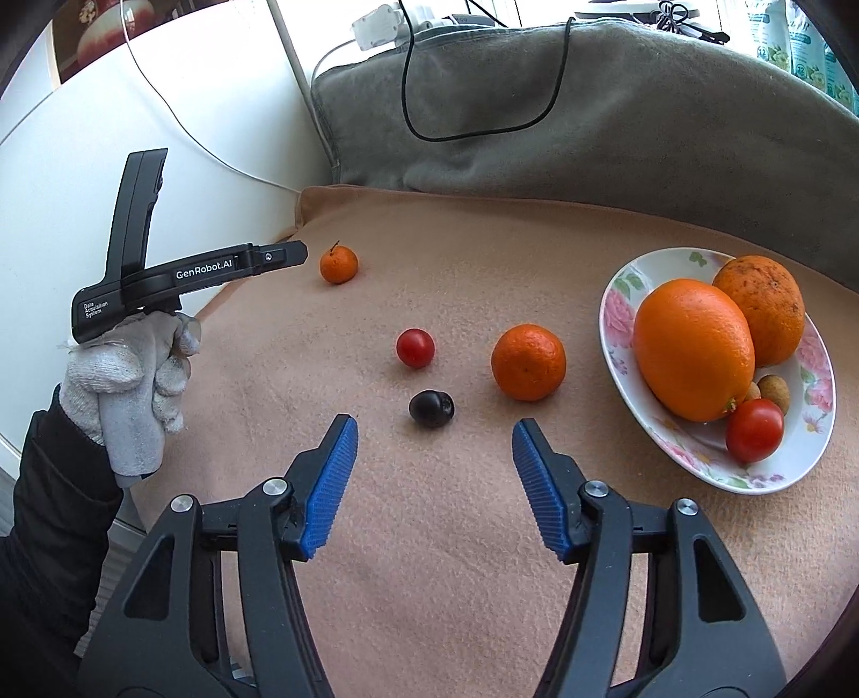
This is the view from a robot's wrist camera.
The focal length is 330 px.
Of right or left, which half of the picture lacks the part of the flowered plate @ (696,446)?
left
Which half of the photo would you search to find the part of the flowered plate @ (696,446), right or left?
right
